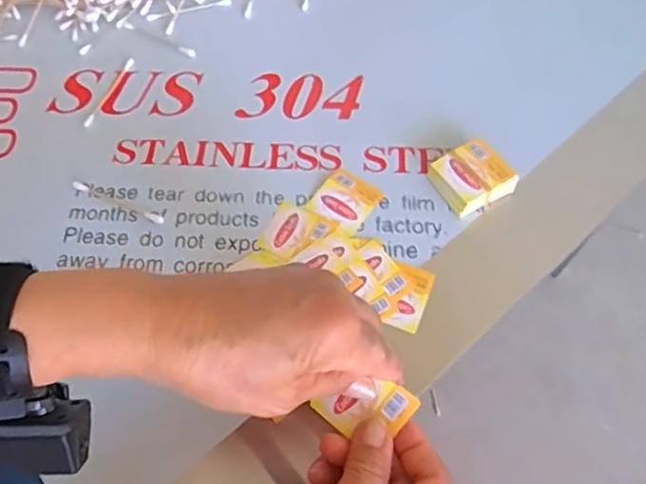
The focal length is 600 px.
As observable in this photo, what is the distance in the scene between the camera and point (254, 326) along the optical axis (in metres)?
0.242

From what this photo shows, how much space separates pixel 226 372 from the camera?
0.239 metres

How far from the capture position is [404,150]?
43.7 centimetres

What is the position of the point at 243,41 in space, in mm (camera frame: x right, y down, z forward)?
(-65, -164, 484)

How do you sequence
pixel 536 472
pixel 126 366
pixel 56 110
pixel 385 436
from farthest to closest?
pixel 536 472 > pixel 56 110 > pixel 385 436 > pixel 126 366

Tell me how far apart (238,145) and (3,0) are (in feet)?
0.816

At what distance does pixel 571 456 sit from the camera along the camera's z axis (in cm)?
77.5

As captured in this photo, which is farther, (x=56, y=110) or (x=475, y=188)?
(x=56, y=110)

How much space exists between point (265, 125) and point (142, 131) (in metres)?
0.093

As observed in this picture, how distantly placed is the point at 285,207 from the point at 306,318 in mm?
179

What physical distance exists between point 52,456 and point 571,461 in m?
0.698

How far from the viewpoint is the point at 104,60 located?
1.555ft

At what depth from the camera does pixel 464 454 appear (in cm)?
77.5

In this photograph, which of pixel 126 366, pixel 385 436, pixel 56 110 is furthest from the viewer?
pixel 56 110

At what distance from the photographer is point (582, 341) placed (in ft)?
2.741

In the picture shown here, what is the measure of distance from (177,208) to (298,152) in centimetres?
9.6

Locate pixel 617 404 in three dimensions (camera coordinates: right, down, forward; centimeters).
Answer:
(38.3, 21.2, 80.2)

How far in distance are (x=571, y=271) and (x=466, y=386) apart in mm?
238

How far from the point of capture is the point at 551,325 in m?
0.842

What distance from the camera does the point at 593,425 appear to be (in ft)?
2.592

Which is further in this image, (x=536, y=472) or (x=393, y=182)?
(x=536, y=472)

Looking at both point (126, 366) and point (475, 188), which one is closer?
point (126, 366)

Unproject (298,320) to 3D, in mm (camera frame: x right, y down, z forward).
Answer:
(-10, 32, 244)
